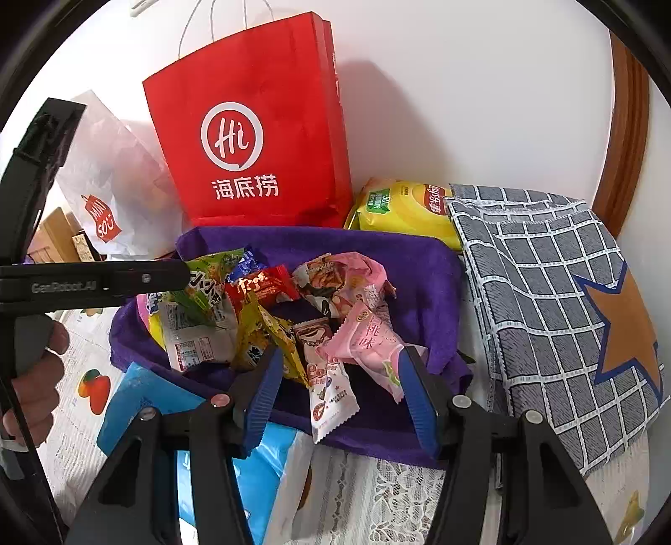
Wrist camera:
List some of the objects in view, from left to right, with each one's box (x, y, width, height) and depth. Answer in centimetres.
blue plastic package: [97, 363, 203, 182], 10.2 cm
purple cloth basket: [109, 227, 363, 240], 24.2 cm
red paper bag: [144, 13, 208, 214], 21.8 cm
white snack wrapper: [158, 301, 79, 72], 18.7 cm
green snack package: [171, 248, 73, 78], 17.8 cm
red snack package: [225, 265, 75, 49], 24.8 cm
blue snack wrapper: [227, 246, 41, 36], 28.7 cm
yellow snack package: [231, 291, 78, 96], 16.0 cm
pink snack package: [292, 252, 103, 67], 19.6 cm
pink snack package: [293, 318, 66, 126], 13.6 cm
pink snack package: [317, 301, 88, 102], 17.3 cm
yellow snack package: [344, 178, 118, 74], 29.4 cm

